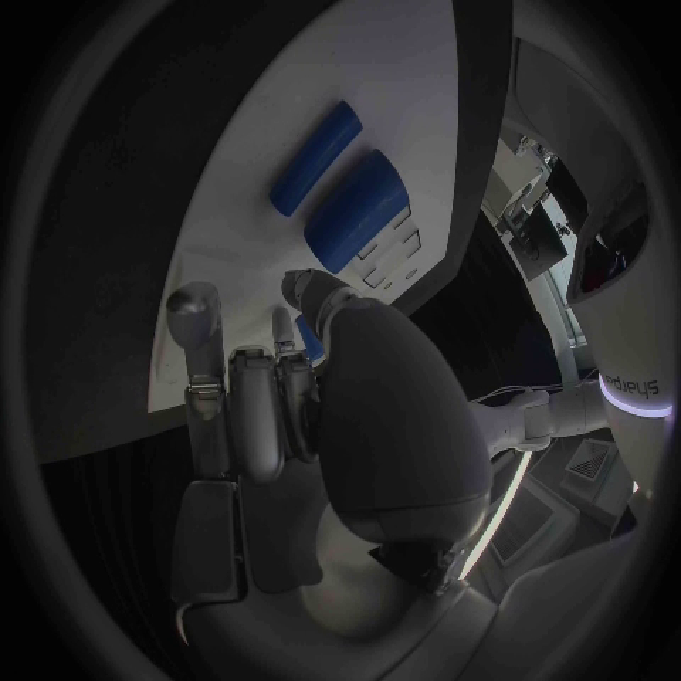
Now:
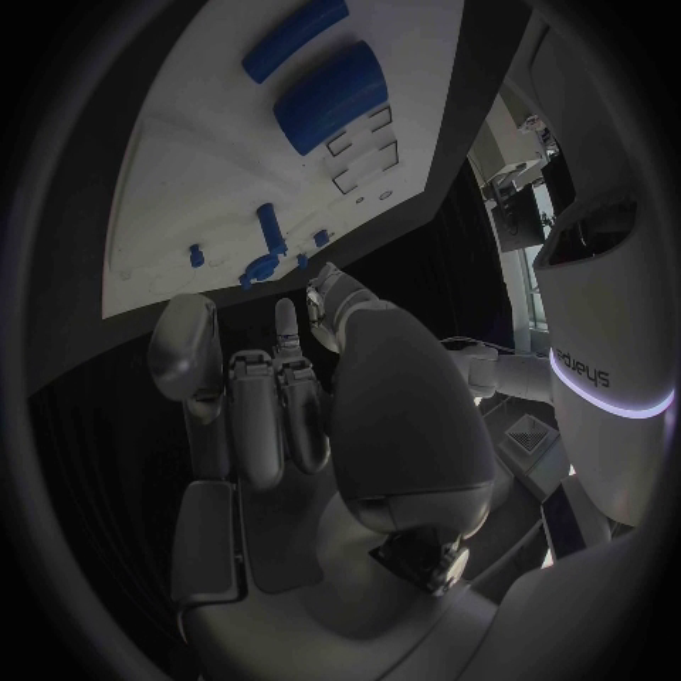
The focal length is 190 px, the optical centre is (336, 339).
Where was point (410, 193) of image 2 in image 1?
[433, 263]
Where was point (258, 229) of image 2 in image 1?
[297, 333]
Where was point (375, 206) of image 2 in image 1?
[402, 285]
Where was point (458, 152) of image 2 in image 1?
[472, 210]
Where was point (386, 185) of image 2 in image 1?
[411, 265]
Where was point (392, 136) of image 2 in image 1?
[413, 227]
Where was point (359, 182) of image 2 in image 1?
[387, 273]
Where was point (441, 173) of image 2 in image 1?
[459, 235]
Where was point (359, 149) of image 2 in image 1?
[384, 247]
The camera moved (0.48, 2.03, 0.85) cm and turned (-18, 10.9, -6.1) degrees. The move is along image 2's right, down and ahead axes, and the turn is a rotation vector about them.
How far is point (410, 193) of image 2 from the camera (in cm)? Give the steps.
Same point in image 1: (433, 263)
Lens distortion: too large to triangulate
Depth ≈ 31.4 cm
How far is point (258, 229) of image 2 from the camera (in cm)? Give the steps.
Same point in image 1: (297, 333)
Lens distortion: too large to triangulate
Depth ≈ 19.7 cm
